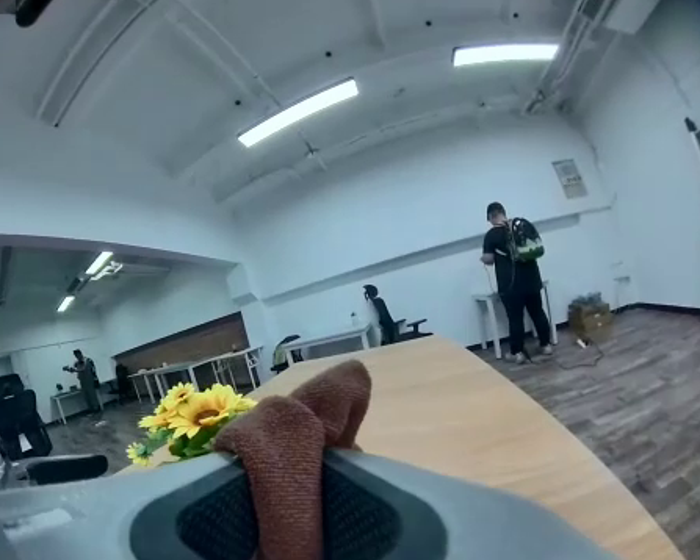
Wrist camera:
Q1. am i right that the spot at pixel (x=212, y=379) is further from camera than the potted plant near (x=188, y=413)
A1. yep

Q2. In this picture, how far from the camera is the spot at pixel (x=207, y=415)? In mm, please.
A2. 208 millimetres

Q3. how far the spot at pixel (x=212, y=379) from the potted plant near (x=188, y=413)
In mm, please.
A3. 4429 millimetres

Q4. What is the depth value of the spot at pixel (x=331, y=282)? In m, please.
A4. 3.511 metres

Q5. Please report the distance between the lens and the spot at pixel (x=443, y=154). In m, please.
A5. 3.155 metres

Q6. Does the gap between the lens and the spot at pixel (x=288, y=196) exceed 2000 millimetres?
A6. yep

